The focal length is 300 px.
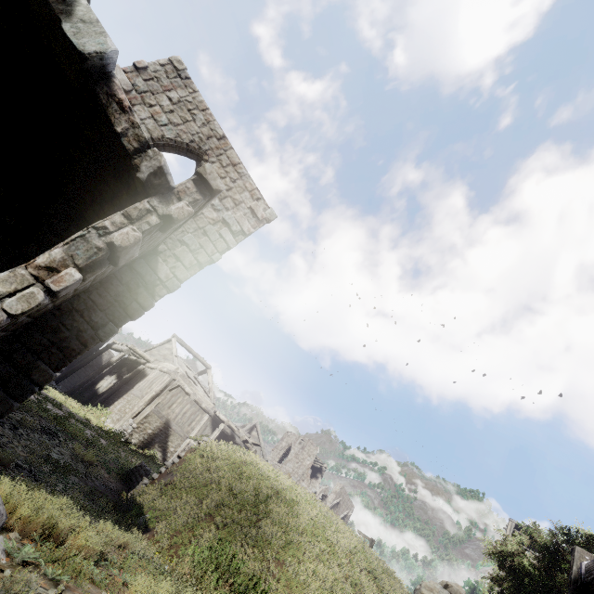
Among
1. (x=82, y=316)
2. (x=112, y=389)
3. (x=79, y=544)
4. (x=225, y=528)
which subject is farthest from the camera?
(x=112, y=389)

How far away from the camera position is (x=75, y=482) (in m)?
8.62

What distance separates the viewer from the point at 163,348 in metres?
26.9

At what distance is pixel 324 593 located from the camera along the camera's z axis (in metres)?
5.66

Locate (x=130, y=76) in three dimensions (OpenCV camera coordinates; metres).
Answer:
(-4.93, -6.52, 8.78)

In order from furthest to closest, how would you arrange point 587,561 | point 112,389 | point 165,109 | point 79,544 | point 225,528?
point 112,389 > point 165,109 > point 225,528 > point 79,544 > point 587,561

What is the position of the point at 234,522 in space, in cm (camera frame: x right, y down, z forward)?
(-150, 539, 711)

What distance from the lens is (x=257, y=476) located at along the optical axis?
30.2 ft

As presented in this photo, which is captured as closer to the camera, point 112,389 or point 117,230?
point 117,230

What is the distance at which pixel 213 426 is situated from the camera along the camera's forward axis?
24922 millimetres

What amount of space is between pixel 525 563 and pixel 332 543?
9.97 m

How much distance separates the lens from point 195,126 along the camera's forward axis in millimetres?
9906

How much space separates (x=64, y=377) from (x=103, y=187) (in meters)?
26.9

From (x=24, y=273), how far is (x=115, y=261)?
3.20 ft

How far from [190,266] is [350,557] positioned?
9.10 m

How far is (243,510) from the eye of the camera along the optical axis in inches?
294

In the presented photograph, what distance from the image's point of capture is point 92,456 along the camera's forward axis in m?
11.0

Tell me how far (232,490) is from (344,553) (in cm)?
325

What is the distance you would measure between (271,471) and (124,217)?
897 cm

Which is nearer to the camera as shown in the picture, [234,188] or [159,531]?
[159,531]

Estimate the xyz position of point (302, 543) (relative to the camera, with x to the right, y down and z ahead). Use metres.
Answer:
(0.11, 5.44, 6.56)

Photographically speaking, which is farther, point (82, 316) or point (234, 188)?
point (234, 188)

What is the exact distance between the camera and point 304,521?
24.7 feet
